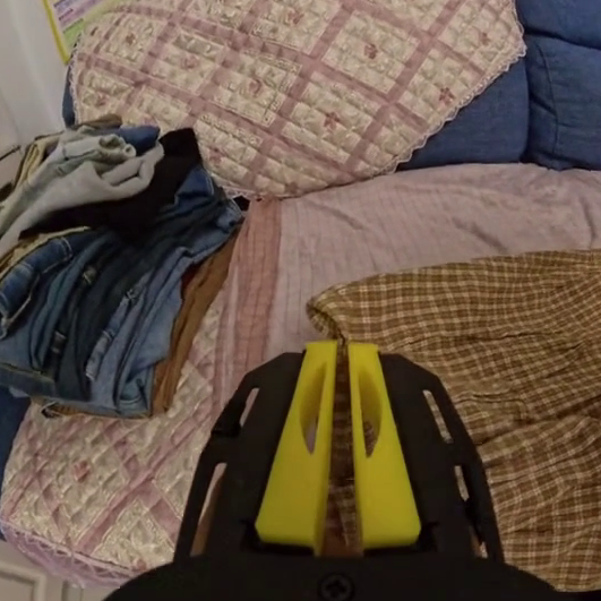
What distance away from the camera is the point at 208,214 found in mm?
801

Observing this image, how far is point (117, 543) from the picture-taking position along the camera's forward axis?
0.41m

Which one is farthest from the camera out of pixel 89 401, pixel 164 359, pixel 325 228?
pixel 325 228

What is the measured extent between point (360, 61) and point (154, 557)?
1151 millimetres

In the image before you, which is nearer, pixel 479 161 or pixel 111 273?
pixel 111 273

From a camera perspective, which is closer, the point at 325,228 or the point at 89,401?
the point at 89,401

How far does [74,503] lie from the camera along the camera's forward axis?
18.61 inches

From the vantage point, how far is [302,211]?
34.78 inches

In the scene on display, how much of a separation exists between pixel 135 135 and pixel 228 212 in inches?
12.80

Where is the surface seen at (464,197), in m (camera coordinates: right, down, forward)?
(0.419, -0.282, 0.752)

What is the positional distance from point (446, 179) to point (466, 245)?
297 mm

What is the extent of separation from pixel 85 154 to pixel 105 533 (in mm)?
663

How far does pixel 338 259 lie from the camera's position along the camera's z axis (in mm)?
704

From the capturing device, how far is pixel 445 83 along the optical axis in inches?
27.76

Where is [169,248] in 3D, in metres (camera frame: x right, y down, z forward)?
(-0.293, -0.120, 0.689)

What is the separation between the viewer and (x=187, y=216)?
73.1 centimetres

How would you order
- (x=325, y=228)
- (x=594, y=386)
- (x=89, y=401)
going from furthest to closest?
(x=325, y=228) → (x=89, y=401) → (x=594, y=386)

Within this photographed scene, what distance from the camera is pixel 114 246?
1.840 ft

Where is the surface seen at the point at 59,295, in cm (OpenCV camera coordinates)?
(-41.2, -2.1, 46.6)

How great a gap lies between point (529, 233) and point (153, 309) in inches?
33.56

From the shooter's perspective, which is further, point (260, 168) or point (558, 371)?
point (260, 168)

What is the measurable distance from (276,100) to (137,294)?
0.61m

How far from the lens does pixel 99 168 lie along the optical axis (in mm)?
501
